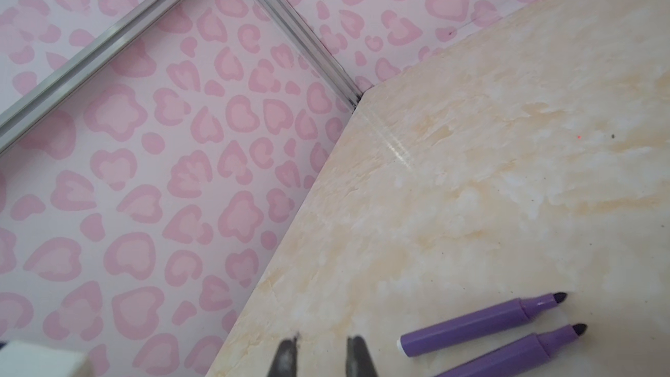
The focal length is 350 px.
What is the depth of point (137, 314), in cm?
52.7
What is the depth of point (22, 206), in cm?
47.2
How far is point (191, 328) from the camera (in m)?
0.567
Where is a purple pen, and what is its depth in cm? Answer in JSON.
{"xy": [517, 311], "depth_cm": 22.7}
